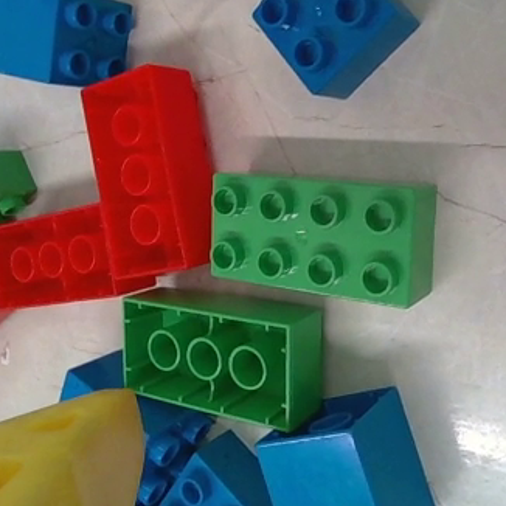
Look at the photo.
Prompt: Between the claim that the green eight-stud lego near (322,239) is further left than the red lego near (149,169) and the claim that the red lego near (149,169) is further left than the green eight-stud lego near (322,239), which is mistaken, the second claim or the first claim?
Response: the first claim

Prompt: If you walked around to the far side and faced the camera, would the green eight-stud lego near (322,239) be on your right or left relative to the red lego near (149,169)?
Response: left

